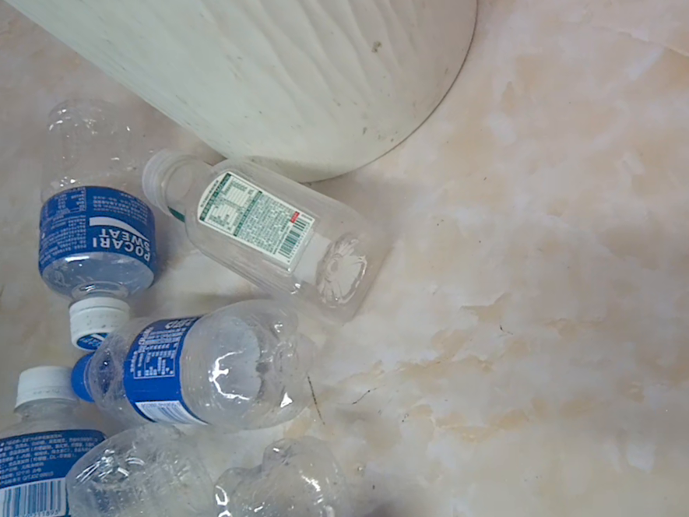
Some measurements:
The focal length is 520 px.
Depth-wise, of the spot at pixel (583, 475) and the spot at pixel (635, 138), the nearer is the spot at pixel (583, 475).
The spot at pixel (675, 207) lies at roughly 0.245 m from the camera.
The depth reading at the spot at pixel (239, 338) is 0.267 m.
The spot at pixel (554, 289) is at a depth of 0.261 m.
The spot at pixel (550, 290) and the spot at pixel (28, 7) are 0.261 m apart.
